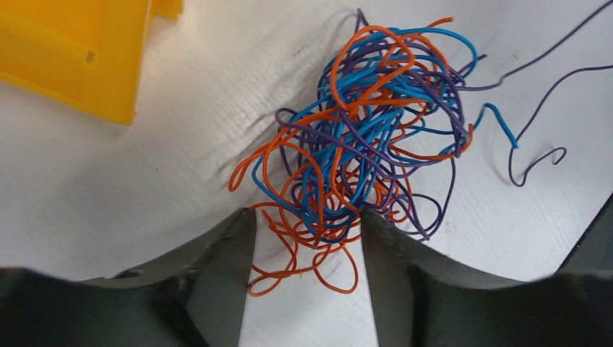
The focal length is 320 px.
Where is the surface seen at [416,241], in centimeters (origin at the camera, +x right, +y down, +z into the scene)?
(3.5, 2.1, 10.0)

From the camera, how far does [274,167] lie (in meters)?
0.172

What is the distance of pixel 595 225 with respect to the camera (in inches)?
10.87

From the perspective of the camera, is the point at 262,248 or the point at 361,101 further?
the point at 262,248

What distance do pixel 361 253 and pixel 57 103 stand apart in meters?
0.174

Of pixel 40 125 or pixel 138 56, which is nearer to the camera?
pixel 138 56

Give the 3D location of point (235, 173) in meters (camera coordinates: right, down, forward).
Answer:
(-0.036, -0.001, 0.161)

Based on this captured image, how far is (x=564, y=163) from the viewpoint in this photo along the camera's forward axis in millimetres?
254

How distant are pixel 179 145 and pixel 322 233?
8.2cm

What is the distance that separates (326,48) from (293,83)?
0.028 m

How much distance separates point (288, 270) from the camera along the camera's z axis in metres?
0.176

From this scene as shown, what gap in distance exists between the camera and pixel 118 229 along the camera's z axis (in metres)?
0.149

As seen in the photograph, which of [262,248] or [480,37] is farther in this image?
[480,37]

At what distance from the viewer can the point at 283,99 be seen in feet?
0.558

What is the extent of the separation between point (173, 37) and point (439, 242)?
20.4cm

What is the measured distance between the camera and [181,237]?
159 mm

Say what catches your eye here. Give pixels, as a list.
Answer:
- cables (361,130)

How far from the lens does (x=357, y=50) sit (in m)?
0.159
